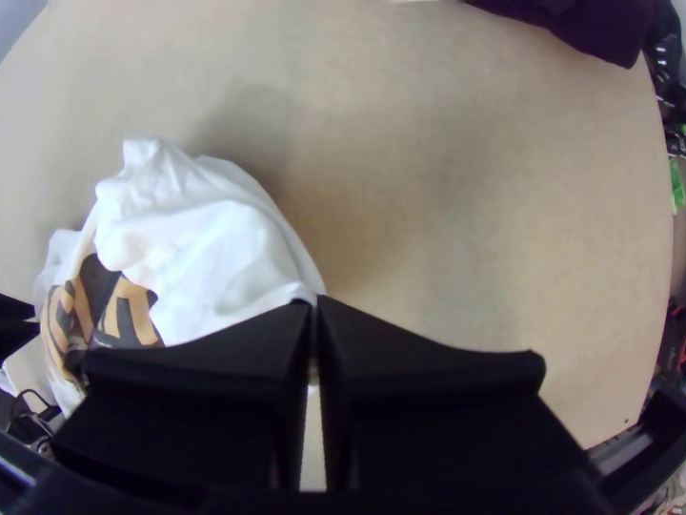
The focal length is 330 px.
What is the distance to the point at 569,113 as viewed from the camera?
0.626 ft

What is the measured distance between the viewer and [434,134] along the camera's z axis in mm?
213

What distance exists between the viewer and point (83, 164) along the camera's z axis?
0.846ft

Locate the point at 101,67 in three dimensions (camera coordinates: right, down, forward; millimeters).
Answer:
(-250, -191, 227)

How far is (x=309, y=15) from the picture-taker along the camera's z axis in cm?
19.8

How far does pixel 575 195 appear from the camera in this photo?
20.8cm

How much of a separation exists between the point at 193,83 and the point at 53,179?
9.29 inches

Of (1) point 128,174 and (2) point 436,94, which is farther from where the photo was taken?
(2) point 436,94

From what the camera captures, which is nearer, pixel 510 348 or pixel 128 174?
pixel 128 174

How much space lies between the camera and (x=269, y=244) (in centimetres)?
13.1

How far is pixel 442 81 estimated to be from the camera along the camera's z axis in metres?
0.201

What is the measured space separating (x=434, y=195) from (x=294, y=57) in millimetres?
145

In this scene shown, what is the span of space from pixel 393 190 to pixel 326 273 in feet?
0.263

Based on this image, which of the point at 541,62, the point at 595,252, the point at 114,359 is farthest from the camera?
the point at 595,252

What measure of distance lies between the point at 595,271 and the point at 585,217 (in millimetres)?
50

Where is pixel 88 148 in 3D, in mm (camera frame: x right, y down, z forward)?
(-267, -107, 252)

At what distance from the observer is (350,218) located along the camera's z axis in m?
0.237

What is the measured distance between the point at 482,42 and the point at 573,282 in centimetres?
20.4

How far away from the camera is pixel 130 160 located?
0.518ft

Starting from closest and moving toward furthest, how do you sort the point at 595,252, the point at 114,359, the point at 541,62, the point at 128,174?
the point at 114,359, the point at 128,174, the point at 541,62, the point at 595,252

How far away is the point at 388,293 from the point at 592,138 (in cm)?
21.0

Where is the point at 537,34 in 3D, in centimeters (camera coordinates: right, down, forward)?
(15.8, -16.5, 17.7)

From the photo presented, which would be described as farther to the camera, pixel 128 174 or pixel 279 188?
pixel 279 188
